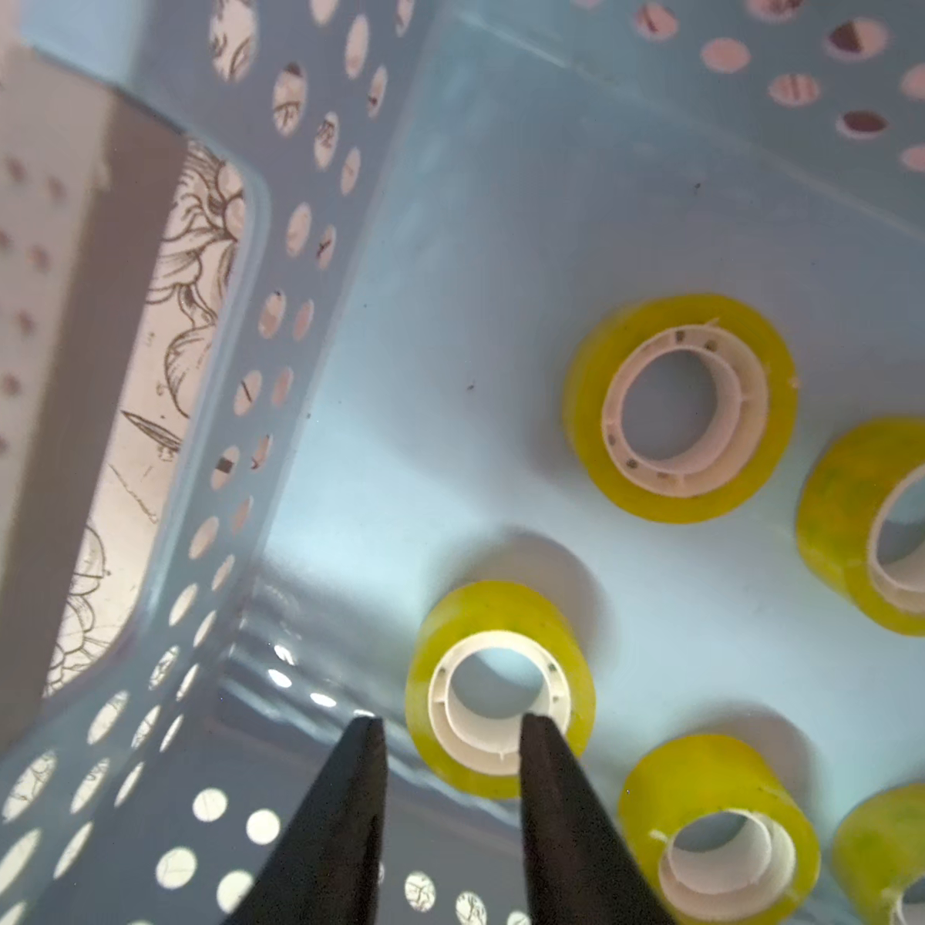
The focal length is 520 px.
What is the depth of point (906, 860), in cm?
13.9
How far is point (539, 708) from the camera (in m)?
0.146
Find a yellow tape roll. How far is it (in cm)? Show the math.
Pixel: (693, 486)
Opposite edges: (567, 432), (797, 386)
Apparent size = √((797 − 567)² + (432 − 386)²) = 235 px
Actual size ≈ 5.1 cm
Distance = focal length × actual size / apparent size = 520 × 5.1 / 235 = 11.3 cm
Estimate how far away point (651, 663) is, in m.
0.149
